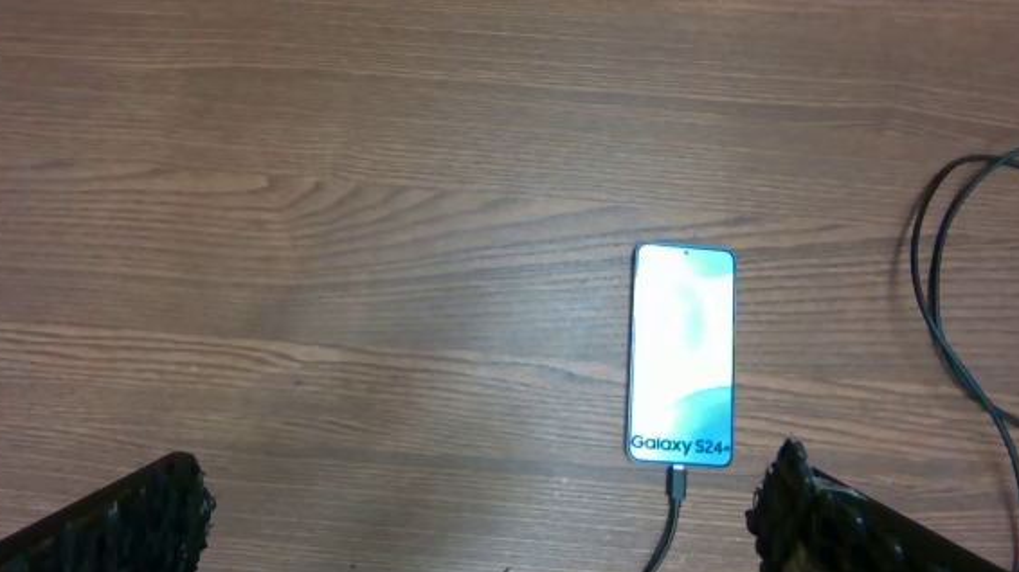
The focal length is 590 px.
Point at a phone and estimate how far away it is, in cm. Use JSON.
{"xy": [681, 373], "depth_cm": 42.0}
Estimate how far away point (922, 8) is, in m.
0.488
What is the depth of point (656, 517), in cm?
41.0
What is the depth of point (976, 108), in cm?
47.5
